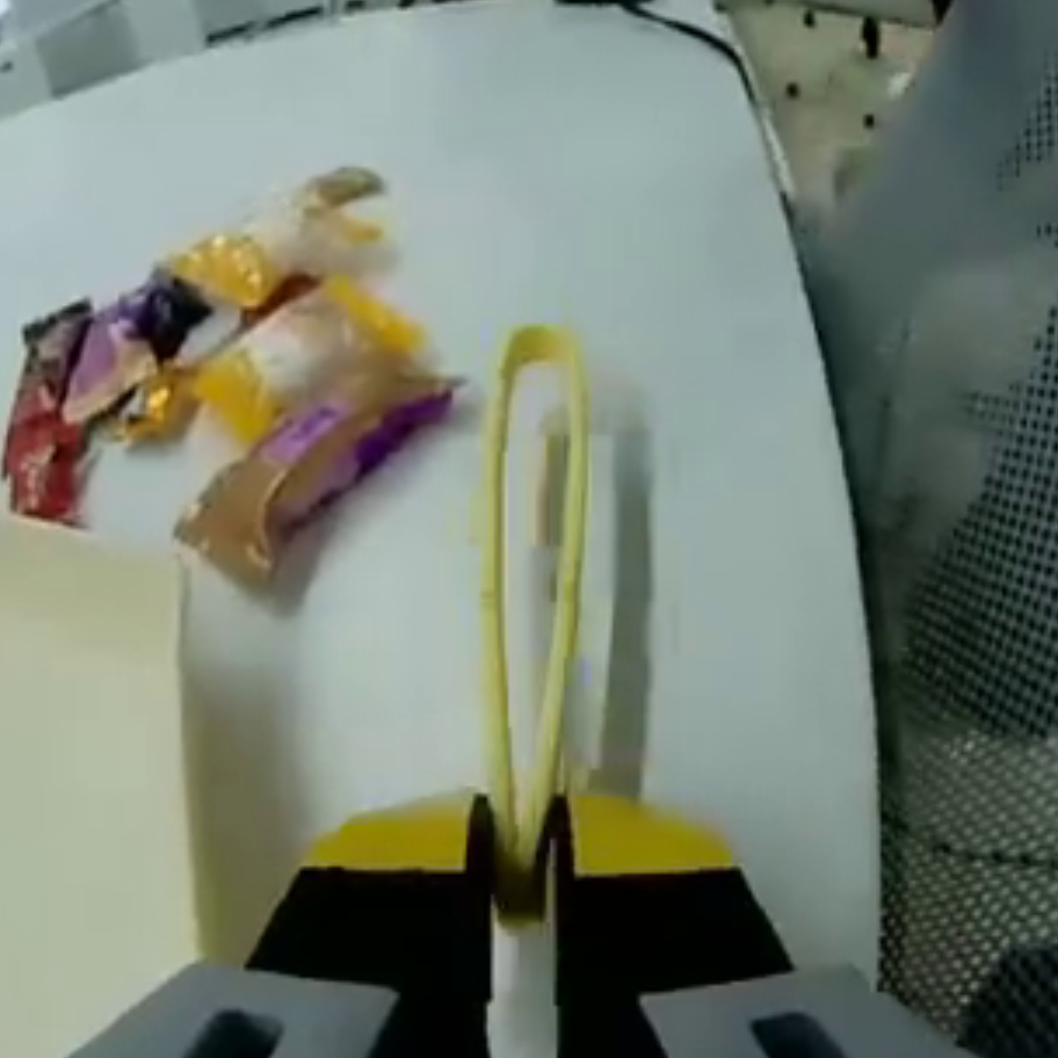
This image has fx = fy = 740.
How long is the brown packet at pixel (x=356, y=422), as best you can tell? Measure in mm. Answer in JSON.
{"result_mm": 79}

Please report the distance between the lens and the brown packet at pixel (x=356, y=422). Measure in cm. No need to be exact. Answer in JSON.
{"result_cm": 20}

